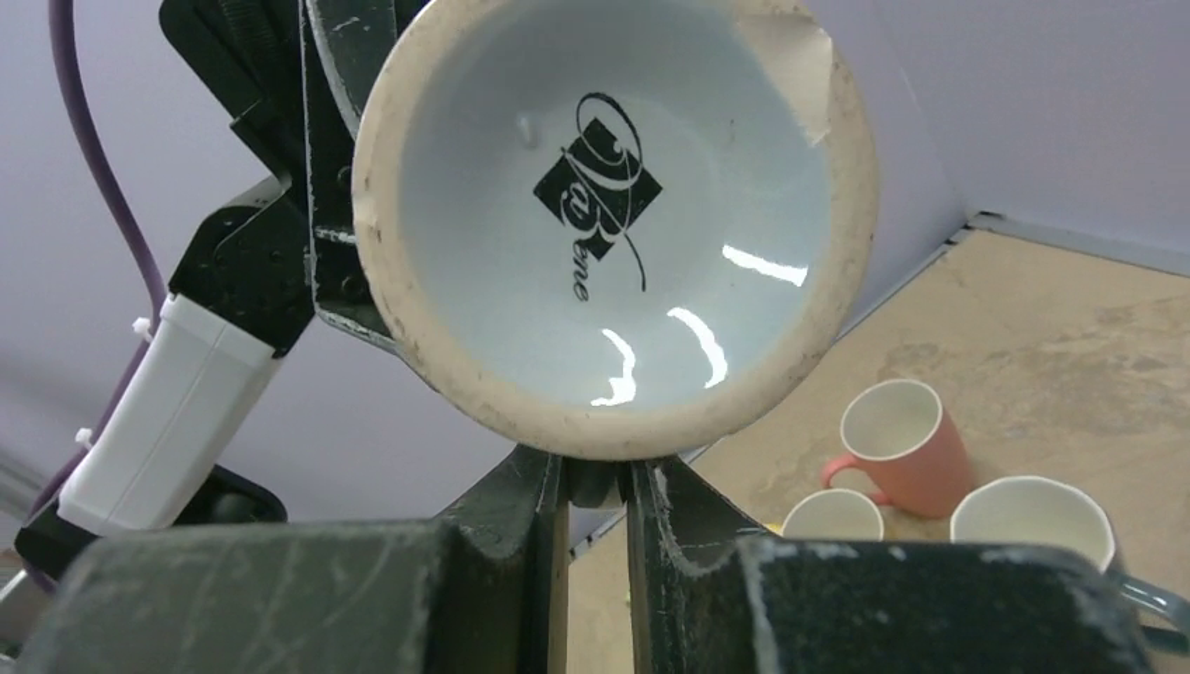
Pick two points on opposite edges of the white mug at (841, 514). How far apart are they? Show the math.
Real size ≈ 7.0 cm
Opposite edges: (787, 514), (880, 514)
Size in the image = 880 - 787 = 93 px
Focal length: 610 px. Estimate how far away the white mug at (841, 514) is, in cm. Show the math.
Depth = focal length × real size / size in the image = 610 × 7.0 / 93 = 45.9 cm
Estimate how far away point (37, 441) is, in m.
0.591
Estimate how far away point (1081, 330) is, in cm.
55.7
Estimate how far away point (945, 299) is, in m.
0.695
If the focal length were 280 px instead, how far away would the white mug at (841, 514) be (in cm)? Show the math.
Depth = focal length × real size / size in the image = 280 × 7.0 / 93 = 21.1 cm
